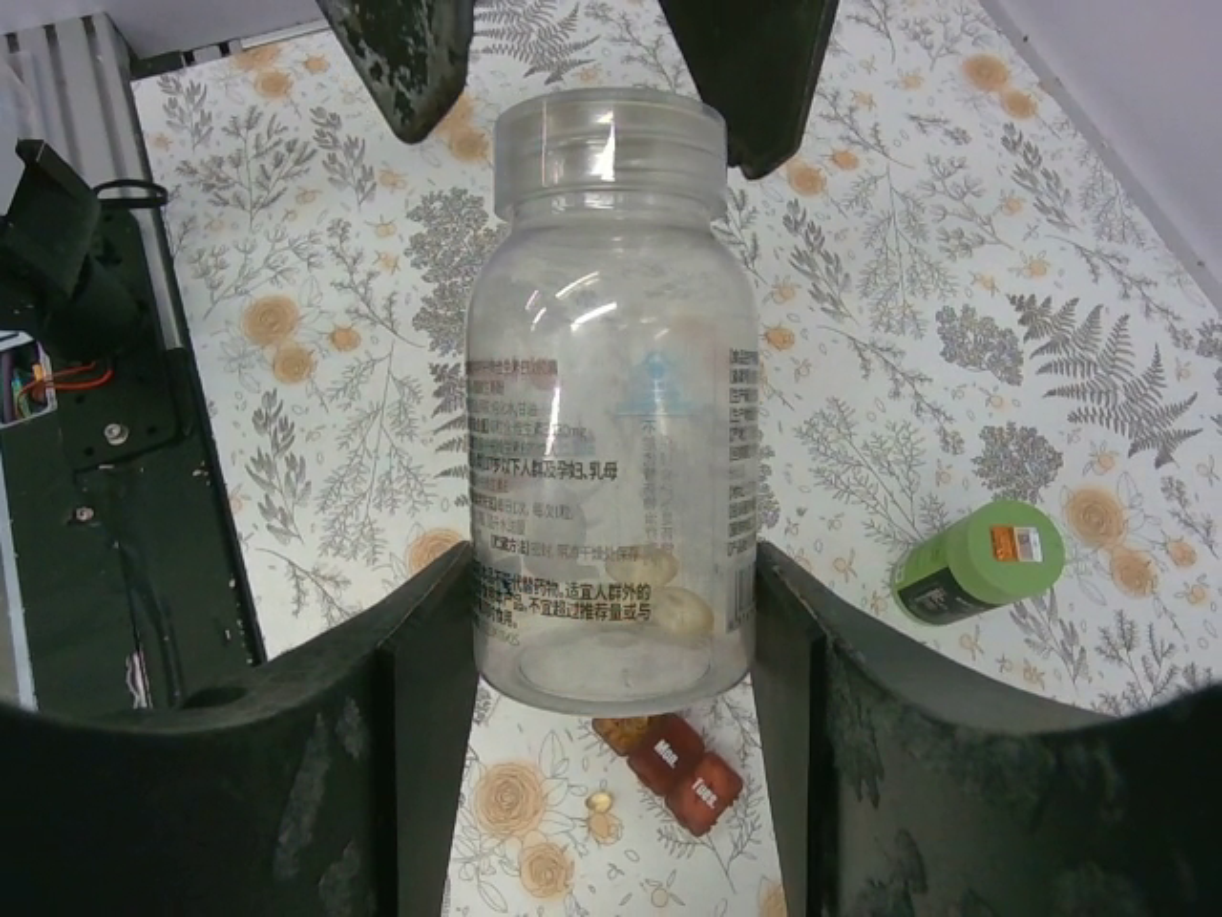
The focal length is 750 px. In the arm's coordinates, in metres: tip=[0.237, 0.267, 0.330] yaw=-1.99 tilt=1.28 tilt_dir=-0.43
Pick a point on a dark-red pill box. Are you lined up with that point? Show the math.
Dark-red pill box: pixel (669, 755)
Where the gripper would land, going straight down: (609, 563)
Error right in the image ≈ 0.039 m
Error up in the image ≈ -0.024 m
Image right, in the arm's axes = (cos(yaw), sin(yaw)) = (cos(-1.99), sin(-1.99)) = (-0.407, -0.913)
Image up, in the arm's axes = (-sin(yaw), cos(yaw)) = (0.913, -0.407)
Move = error right · image right + error up · image up = 0.039 · (-0.407, -0.913) + (-0.024) · (0.913, -0.407) = (-0.038, -0.026) m
New position = tip + move = (0.237, 0.267) + (-0.038, -0.026) = (0.199, 0.241) m
Length of the move = √((-0.038)² + (-0.026)²) = 0.046 m
Lined up (within 0.02 m)? 0.046 ≥ 0.02, so no
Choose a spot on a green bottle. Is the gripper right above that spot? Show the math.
Green bottle: pixel (978, 560)
Where the gripper would land, going straight down: (609, 563)
Error right in the image ≈ 0.187 m
Error up in the image ≈ 0.062 m
Image right, in the arm's axes = (cos(yaw), sin(yaw)) = (cos(-1.99), sin(-1.99)) = (-0.407, -0.913)
Image up, in the arm's axes = (-sin(yaw), cos(yaw)) = (0.913, -0.407)
Move = error right · image right + error up · image up = 0.187 · (-0.407, -0.913) + 0.062 · (0.913, -0.407) = (-0.020, -0.196) m
New position = tip + move = (0.237, 0.267) + (-0.020, -0.196) = (0.217, 0.071) m
Length of the move = √((-0.020)² + (-0.196)²) = 0.197 m
Lined up (within 0.02 m)? 0.197 ≥ 0.02, so no
